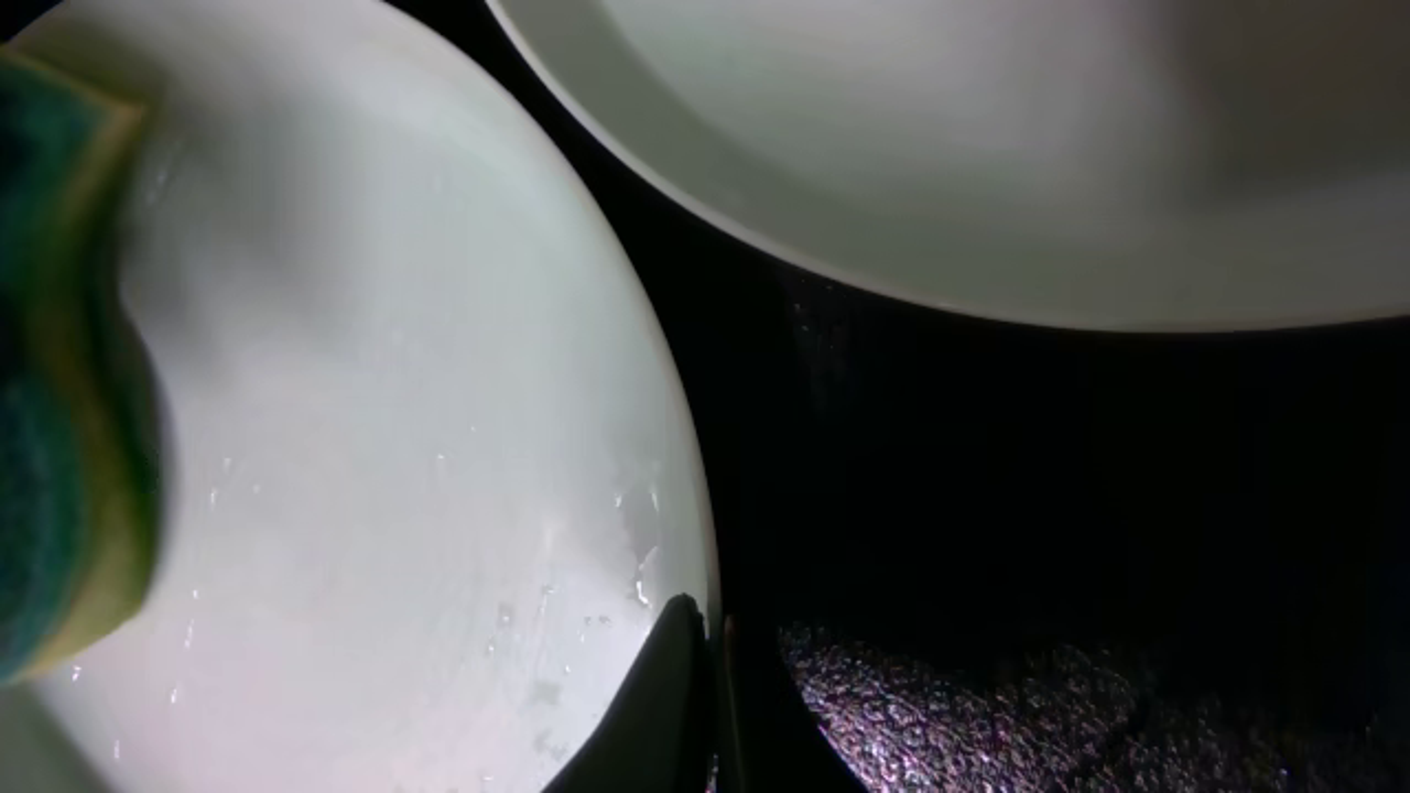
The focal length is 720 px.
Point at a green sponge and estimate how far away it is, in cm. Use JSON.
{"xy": [80, 494], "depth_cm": 13.4}
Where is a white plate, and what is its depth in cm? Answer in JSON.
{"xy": [437, 536], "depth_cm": 12.4}
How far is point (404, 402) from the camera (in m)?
0.125
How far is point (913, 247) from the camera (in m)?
0.087
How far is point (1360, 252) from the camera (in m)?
0.074
